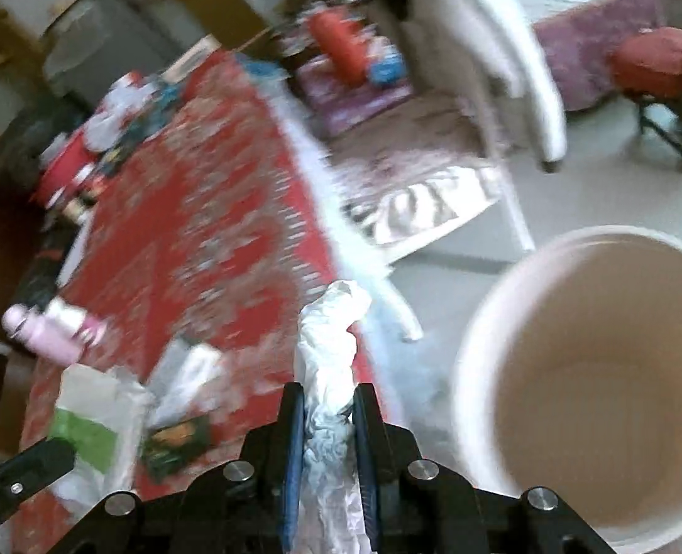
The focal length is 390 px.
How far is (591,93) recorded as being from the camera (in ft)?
3.786

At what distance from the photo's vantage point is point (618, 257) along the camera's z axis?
0.285m

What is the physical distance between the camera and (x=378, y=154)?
90.4cm

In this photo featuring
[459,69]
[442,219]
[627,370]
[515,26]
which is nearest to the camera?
[627,370]

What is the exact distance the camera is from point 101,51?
1476 millimetres

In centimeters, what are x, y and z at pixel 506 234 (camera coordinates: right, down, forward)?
(52.0, -13.7, 114.3)

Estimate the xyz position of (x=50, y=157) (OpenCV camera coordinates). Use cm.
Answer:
(-112.0, -49.0, 115.3)

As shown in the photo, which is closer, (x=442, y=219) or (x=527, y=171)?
(x=442, y=219)

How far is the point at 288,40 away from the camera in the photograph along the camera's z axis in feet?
6.901

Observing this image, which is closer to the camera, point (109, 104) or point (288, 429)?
point (288, 429)

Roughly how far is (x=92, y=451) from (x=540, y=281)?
36.3 centimetres

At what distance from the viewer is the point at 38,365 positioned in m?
0.747

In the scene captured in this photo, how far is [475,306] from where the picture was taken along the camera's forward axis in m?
1.079

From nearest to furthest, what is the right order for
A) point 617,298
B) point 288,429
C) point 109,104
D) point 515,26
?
point 288,429 < point 617,298 < point 515,26 < point 109,104

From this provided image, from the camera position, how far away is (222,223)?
53.0cm

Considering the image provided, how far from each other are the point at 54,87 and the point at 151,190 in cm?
150.0

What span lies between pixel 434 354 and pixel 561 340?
689 millimetres

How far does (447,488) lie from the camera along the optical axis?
0.065 m

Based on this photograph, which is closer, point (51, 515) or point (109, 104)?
point (51, 515)

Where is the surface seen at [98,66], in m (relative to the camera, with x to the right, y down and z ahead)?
(-1.243, -1.134, 1.521)

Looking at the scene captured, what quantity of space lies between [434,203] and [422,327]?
1.555 ft

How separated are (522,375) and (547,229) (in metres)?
0.829

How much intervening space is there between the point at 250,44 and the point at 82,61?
122.6 cm
